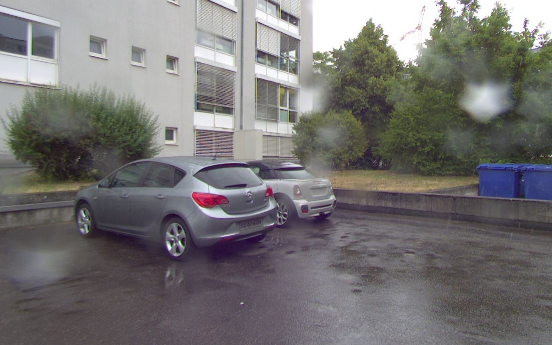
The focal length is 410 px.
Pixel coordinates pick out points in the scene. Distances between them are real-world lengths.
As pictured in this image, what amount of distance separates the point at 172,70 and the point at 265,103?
6.32 meters

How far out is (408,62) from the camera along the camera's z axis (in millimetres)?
19970

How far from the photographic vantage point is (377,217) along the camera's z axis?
30.9 ft

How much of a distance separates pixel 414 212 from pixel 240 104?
1437 centimetres

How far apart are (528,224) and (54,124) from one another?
1088 cm

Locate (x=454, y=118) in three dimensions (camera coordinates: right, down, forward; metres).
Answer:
(7.53, -2.18, 16.70)

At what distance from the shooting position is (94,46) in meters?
16.0

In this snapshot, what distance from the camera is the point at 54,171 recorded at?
11.4 metres

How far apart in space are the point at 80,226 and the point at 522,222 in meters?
8.48

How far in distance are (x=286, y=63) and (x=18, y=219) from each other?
19166 millimetres

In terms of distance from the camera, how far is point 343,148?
20622 mm

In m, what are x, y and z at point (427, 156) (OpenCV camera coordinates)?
(6.59, -0.65, 17.46)

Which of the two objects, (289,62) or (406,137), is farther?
(289,62)

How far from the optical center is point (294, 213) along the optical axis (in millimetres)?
8804

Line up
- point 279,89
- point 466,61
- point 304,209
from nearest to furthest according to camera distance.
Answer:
point 304,209
point 466,61
point 279,89

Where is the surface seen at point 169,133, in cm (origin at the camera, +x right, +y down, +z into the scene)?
(-467, -169, 1872)

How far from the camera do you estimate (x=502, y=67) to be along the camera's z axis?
14.9 metres

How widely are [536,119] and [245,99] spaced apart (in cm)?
1401

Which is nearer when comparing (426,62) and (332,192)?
(332,192)

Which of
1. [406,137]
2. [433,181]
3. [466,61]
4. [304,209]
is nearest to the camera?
[304,209]

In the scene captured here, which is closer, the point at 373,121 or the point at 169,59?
the point at 169,59

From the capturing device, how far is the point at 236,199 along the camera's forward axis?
6.26m

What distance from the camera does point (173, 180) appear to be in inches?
257
